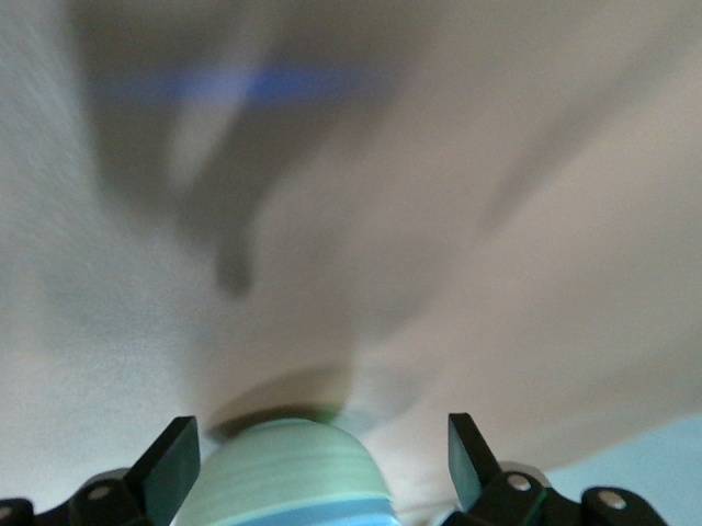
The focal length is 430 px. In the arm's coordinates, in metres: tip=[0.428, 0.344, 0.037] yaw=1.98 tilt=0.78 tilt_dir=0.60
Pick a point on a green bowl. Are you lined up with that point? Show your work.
Green bowl: at (287, 466)
Going straight down, the gripper lands at: (309, 322)
Gap right in the picture ≈ -0.024 m
Gap up in the picture ≈ -0.088 m
Picture right, in the arm's axes = (cos(yaw), sin(yaw)) = (cos(1.98), sin(1.98)) = (-0.398, 0.917)
Picture up, in the arm's axes = (-sin(yaw), cos(yaw)) = (-0.917, -0.398)
Move = gap right × picture right + gap up × picture up = -0.024 × (-0.398, 0.917) + (-0.088) × (-0.917, -0.398) = (0.090, 0.013) m
Target = tip + move = (0.428, 0.344) + (0.090, 0.013) = (0.518, 0.357) m
Length of the move = √(0.090² + 0.013²) = 0.091 m
Lined up (within 0.02 m)? 0.091 ≥ 0.02, so no
